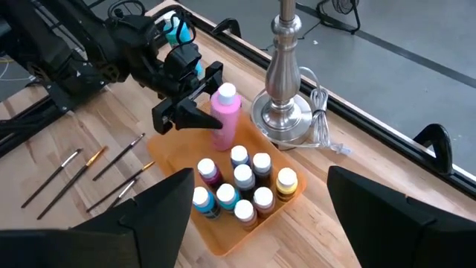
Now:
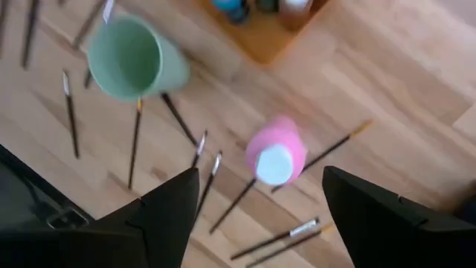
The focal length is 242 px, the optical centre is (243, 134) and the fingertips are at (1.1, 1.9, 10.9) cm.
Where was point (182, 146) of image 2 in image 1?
out of view
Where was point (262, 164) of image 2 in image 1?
out of view
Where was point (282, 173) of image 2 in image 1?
out of view
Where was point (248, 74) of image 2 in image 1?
[211, 259]
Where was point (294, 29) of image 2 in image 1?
[248, 229]
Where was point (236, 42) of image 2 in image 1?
[207, 232]
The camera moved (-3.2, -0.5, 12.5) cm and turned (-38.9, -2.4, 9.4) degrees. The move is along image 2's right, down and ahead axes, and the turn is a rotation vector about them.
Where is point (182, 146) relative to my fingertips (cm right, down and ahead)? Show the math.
Same point in image 1: out of view, so can't triangulate
Estimated depth ≈ 35.8 cm
Right of the camera = (x - centre x) × depth / focal length = (182 - 243) × 35.8 / 242 = -9.0 cm
Down from the camera = (y - centre y) × depth / focal length = (146 - 134) × 35.8 / 242 = 1.8 cm
From the fingertips = (right, down, depth) - fingertips = (-9.0, 1.8, 35.8) - (1.1, 1.9, 10.9) = (-10.1, -0.1, 24.9) cm
If I closed now, would that point be between the fingertips? no
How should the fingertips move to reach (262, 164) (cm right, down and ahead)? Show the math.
Same point in image 1: out of view, so can't triangulate
Estimated depth ≈ 17.3 cm
Right of the camera = (x - centre x) × depth / focal length = (262 - 243) × 17.3 / 242 = 1.4 cm
Down from the camera = (y - centre y) × depth / focal length = (164 - 134) × 17.3 / 242 = 2.1 cm
From the fingertips = (right, down, depth) - fingertips = (1.4, 2.1, 17.3) - (1.1, 1.9, 10.9) = (0.3, 0.2, 6.4) cm
If I closed now, would that point be between the fingertips? no
